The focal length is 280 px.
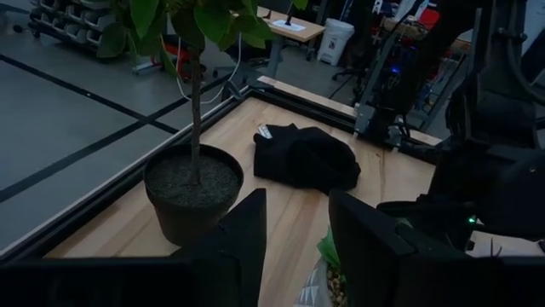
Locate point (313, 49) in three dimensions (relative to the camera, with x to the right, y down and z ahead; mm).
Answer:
(690, -1889, 4846)

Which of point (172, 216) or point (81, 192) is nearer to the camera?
point (172, 216)

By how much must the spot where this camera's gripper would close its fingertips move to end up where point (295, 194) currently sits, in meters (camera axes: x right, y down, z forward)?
(0.028, 0.050, 0.390)

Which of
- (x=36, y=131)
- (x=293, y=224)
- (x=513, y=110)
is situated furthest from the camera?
(x=36, y=131)

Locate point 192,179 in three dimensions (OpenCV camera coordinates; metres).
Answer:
(-0.103, 0.029, 0.345)

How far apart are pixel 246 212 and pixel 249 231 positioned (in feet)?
0.036

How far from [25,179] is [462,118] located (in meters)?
1.956

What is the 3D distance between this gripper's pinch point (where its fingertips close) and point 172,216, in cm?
24.1

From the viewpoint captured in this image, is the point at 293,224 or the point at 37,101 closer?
the point at 293,224

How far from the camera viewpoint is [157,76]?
9.377 feet

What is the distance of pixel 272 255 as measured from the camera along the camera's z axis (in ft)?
1.264

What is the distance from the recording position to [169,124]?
2204 mm

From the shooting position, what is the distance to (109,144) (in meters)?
1.850

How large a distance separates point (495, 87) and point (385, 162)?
1.229 ft

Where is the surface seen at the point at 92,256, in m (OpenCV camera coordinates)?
(-0.216, 0.118, 0.324)

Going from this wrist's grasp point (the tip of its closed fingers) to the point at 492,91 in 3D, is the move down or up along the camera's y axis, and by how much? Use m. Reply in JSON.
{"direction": "up", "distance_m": 0.090}

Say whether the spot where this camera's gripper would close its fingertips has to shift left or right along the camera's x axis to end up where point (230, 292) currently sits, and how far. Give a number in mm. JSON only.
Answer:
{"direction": "left", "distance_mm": 19}

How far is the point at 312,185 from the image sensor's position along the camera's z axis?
1.713 ft

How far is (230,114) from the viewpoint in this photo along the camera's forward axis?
69.5 centimetres

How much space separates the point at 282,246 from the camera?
399 mm

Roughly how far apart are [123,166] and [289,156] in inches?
60.47

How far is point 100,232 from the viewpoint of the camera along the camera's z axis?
0.350 m

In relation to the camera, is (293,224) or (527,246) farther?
(527,246)

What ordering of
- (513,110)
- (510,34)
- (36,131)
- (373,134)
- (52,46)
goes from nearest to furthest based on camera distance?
1. (513,110)
2. (510,34)
3. (373,134)
4. (36,131)
5. (52,46)

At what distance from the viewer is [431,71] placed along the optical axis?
22.38 inches

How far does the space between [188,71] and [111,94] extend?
0.842 meters

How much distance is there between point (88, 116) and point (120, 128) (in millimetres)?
279
